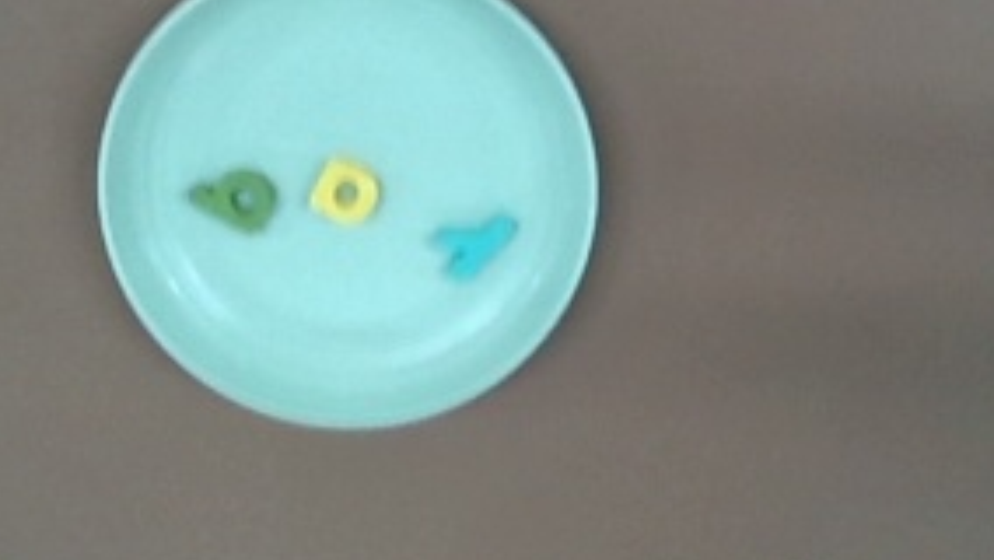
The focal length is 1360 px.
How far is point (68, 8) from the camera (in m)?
0.547
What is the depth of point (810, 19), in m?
0.548
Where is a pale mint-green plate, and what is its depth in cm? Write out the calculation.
Position in the image: (386, 61)
Edge pixels: (99, 185), (596, 185)
Size in pixels = 596 - 99 = 497 px
True size ≈ 19.9 cm
Distance = focal length · true size / size in pixels = 1360 · 19.9 / 497 = 54.5 cm
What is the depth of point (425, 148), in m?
0.555
